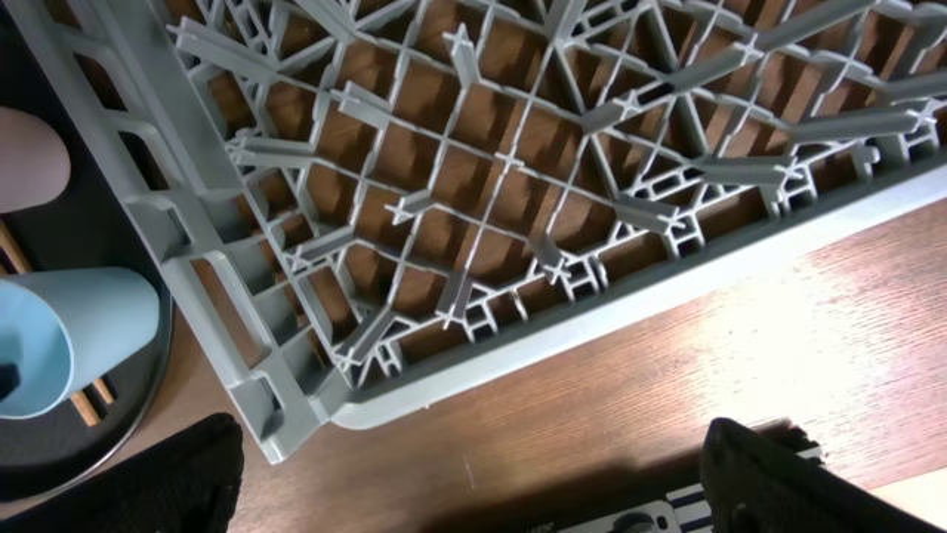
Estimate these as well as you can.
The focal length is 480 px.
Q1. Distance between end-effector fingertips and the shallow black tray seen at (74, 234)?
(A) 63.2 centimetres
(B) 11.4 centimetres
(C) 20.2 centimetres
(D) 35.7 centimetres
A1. D

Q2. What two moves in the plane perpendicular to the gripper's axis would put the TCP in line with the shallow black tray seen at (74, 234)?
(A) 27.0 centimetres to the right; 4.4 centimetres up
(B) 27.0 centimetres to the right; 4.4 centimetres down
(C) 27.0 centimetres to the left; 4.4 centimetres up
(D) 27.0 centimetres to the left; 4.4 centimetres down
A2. D

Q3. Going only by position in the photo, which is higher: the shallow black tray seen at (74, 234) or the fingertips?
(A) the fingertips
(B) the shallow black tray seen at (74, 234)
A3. B

